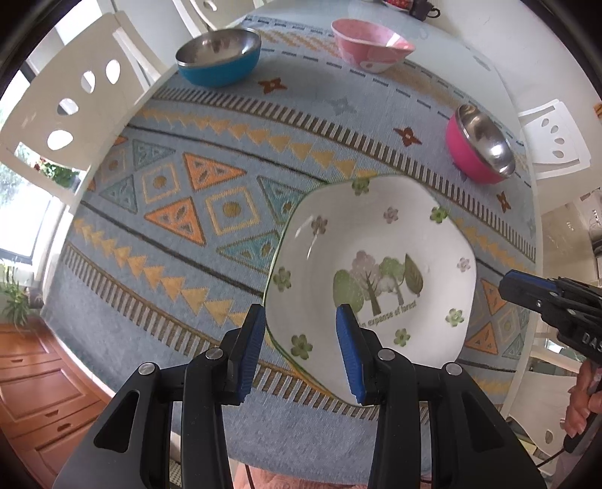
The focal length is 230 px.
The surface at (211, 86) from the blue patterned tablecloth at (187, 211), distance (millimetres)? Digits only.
180
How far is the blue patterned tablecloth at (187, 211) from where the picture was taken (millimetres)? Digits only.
219
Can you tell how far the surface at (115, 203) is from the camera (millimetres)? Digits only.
213
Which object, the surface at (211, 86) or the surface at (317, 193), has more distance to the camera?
surface at (211, 86)
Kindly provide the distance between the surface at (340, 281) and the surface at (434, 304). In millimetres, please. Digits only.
98
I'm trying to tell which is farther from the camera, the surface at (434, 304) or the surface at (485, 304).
surface at (485, 304)
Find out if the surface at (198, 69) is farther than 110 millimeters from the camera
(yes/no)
yes
